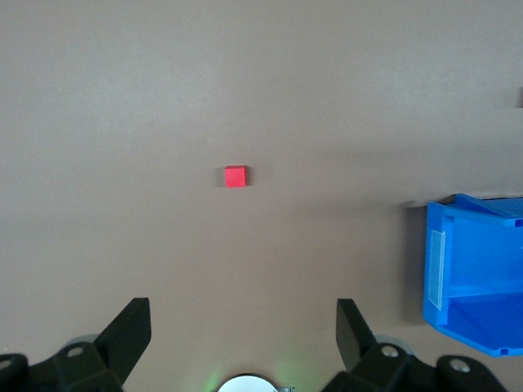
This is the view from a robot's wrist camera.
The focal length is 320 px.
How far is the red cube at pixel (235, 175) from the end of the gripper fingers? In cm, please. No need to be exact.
42 centimeters

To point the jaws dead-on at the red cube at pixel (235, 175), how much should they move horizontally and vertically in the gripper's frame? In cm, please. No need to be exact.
left by 4 centimeters, up by 7 centimeters

